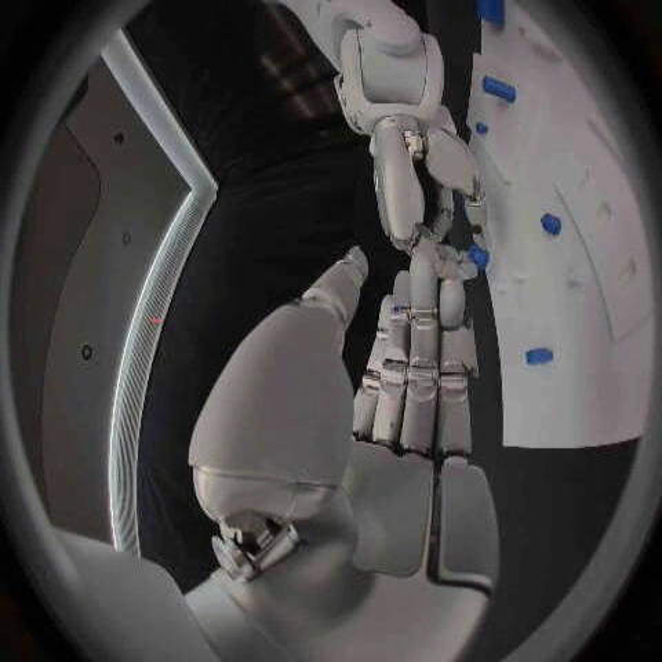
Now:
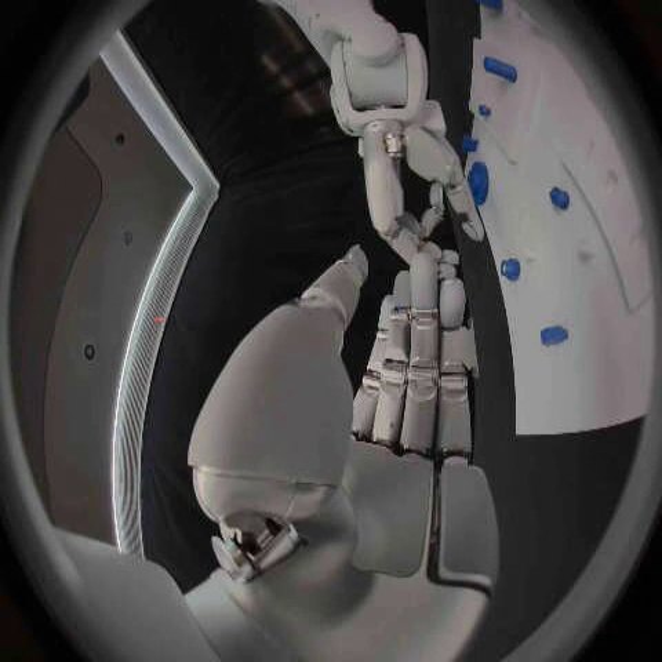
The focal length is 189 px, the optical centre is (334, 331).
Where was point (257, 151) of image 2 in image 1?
[256, 152]
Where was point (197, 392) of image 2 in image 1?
[195, 393]
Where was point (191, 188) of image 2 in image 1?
[189, 189]
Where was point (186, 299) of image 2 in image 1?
[184, 300]
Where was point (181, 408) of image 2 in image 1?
[178, 409]
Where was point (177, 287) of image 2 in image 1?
[175, 287]
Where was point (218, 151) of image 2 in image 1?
[218, 151]
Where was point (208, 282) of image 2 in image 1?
[207, 283]
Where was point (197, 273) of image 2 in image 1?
[196, 274]
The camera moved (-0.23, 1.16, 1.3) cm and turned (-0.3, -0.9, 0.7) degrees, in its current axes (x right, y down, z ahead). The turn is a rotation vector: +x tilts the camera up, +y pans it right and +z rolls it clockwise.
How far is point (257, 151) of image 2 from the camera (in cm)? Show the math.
In image 1: (256, 152)
Lens distortion: too large to triangulate
Estimated depth ~ 124.7 cm
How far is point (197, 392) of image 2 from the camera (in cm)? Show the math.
In image 1: (195, 393)
Lens distortion: too large to triangulate
Estimated depth ~ 80.1 cm
